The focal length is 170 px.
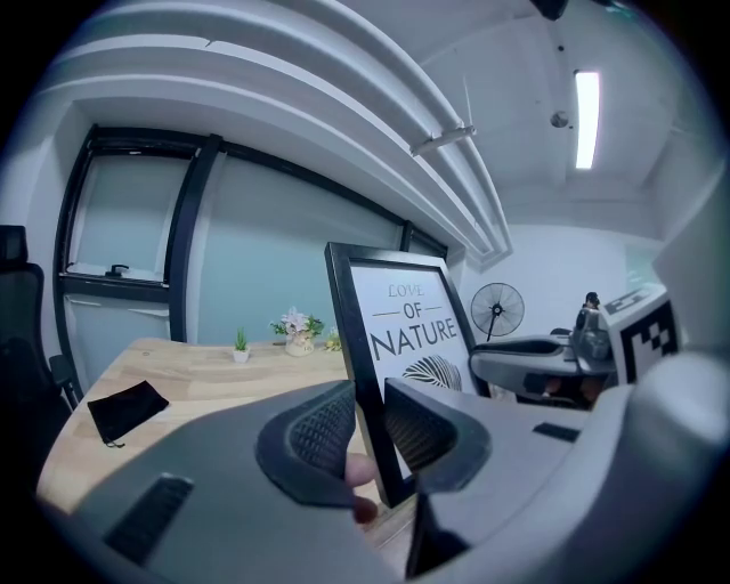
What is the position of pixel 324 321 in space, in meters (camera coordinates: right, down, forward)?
(-0.340, 0.222, 1.309)

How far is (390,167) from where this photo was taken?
105.4cm

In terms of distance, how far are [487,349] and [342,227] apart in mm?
1307

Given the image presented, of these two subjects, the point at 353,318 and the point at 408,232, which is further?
the point at 408,232

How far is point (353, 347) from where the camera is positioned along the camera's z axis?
114mm

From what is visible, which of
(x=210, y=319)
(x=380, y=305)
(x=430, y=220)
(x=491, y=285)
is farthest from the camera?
(x=491, y=285)

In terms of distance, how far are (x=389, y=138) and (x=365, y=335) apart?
1.230 meters

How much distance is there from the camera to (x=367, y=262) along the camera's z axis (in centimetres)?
14.4

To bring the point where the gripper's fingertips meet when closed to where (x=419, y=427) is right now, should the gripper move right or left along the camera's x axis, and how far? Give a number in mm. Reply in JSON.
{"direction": "right", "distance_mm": 18}

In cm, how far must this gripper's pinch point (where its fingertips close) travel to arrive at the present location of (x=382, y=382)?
1.2

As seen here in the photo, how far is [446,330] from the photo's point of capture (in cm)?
15.5

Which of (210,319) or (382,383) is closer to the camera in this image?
(382,383)

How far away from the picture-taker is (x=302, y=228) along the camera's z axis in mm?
1100

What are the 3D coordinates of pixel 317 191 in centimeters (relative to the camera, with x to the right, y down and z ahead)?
(-36.3, -73.7, 110.5)

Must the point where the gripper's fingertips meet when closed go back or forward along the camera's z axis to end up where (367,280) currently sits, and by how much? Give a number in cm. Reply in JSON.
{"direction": "forward", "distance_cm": 2.9}

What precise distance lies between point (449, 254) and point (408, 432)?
2.401 m

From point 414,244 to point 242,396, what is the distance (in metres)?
1.891

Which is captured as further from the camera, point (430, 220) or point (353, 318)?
point (430, 220)

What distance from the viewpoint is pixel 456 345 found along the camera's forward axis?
0.505 feet

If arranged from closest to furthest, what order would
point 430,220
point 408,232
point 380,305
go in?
point 380,305, point 430,220, point 408,232

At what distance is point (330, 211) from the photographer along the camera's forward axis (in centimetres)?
119.8

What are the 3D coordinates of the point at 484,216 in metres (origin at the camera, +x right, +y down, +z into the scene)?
(1.214, -0.803, 1.502)

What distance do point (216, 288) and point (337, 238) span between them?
0.890 m

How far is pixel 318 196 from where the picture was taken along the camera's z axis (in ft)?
3.677

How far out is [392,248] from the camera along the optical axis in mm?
1653

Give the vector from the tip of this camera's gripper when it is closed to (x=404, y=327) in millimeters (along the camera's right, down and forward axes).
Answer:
(22, -24, 28)

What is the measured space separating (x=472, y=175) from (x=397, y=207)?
64.9cm
